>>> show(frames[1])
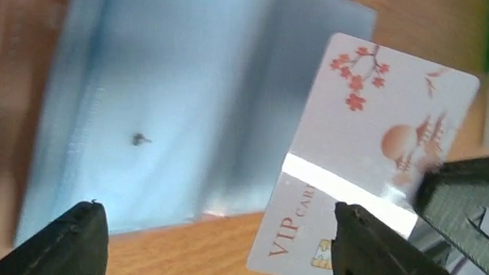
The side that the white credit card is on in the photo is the right.
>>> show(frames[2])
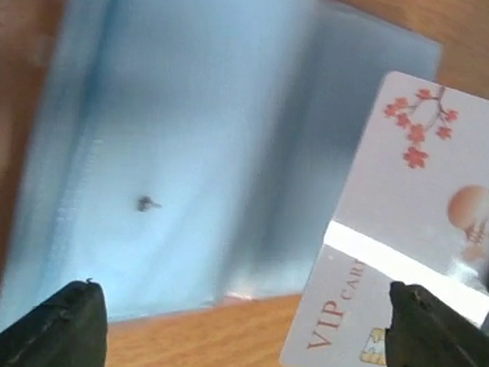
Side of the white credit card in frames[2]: right.
